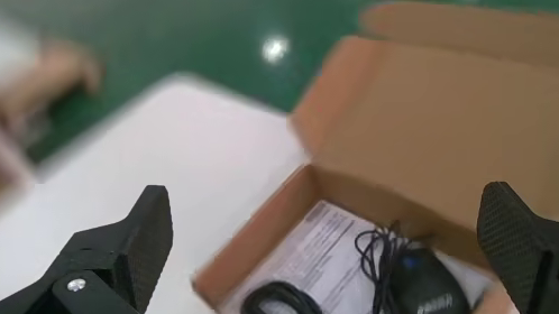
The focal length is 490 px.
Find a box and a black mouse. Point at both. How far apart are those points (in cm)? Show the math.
Box: pixel (475, 98), depth ≈ 47.1 cm
Black mouse: pixel (425, 288), depth ≈ 41.3 cm
Difference in the image plane ≈ 18.1 cm
Depth difference = 47.1 − 41.3 = 5.8 cm
Total distance = √(difference in the image plane² + depth difference²) = √(18.1² + 5.8²) = 19.0 cm
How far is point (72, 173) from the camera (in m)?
0.807
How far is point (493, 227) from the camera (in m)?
0.139
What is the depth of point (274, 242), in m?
0.548
